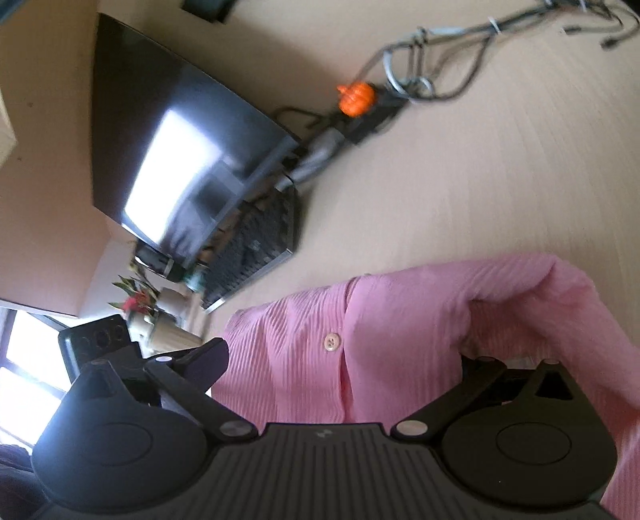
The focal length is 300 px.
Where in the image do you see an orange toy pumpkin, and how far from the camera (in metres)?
(356, 98), 0.380 metres

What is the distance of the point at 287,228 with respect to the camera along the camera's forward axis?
462 mm

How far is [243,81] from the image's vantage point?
441 millimetres

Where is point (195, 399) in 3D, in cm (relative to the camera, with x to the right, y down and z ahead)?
(-3.3, 3.2, 6.7)

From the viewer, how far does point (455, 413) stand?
61mm

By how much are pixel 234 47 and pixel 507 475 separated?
0.561 meters

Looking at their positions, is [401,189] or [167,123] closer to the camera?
[401,189]

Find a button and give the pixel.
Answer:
[332, 342]

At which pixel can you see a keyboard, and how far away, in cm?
(260, 240), 50.7 cm

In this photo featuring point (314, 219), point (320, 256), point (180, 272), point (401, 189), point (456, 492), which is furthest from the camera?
point (180, 272)

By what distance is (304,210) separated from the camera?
50.2 cm

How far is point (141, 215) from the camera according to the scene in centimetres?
72.9

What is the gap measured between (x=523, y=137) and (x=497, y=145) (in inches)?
1.07

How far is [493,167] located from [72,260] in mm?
1666

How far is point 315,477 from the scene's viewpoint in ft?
0.146

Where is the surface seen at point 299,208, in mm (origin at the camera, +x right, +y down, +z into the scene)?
(-44, -114, 511)

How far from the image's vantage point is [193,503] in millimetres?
35

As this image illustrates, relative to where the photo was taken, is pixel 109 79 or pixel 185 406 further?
pixel 109 79

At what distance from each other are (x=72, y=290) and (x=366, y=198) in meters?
1.689

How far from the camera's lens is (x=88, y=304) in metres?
1.345
